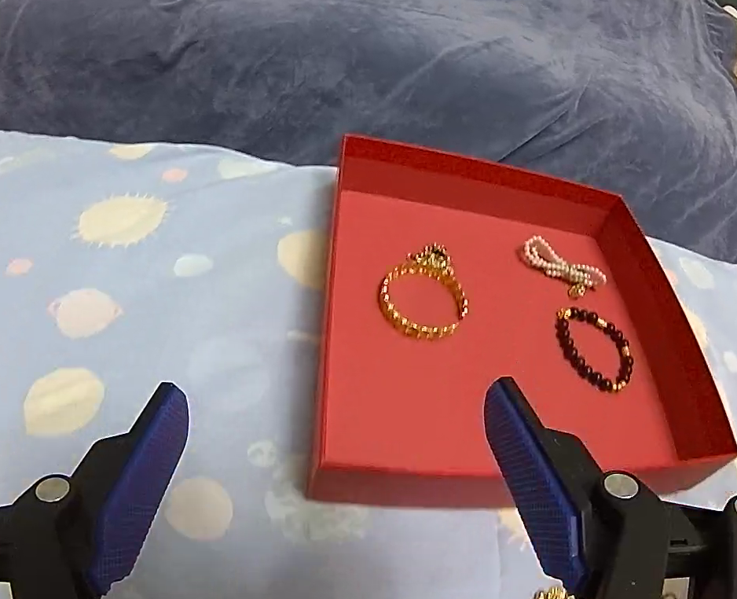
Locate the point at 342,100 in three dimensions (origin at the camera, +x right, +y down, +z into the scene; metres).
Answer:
(-0.039, -0.315, 0.729)

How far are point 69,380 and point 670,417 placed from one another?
1.188 ft

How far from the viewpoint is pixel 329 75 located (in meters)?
0.706

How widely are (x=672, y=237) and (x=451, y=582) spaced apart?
96.3 cm

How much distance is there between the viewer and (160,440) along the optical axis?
0.322 feet

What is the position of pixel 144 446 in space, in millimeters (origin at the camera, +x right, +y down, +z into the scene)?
(-45, 31, 89)

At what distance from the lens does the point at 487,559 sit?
20.7 centimetres

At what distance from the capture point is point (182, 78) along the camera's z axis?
2.251ft

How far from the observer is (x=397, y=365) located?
27.2 centimetres

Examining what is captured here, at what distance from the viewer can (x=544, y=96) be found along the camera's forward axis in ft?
2.461

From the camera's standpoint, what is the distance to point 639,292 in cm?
33.1

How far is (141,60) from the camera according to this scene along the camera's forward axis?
66.0cm

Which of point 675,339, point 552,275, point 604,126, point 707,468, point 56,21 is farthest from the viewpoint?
point 604,126

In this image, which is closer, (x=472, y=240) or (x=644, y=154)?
(x=472, y=240)

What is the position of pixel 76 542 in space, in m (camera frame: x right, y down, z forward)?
(-0.047, 0.041, 0.063)

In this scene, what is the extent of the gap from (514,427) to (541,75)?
0.815 m

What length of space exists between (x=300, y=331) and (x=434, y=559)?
0.142 meters

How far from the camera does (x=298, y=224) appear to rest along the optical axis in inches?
12.88

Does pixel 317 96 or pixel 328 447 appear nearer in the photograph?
pixel 328 447

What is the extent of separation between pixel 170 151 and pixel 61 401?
0.220m

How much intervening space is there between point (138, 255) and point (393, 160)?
190 mm

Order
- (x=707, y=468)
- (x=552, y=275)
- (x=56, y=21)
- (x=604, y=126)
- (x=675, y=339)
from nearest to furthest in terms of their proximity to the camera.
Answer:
1. (x=707, y=468)
2. (x=675, y=339)
3. (x=552, y=275)
4. (x=56, y=21)
5. (x=604, y=126)

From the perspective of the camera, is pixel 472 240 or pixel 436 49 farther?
pixel 436 49
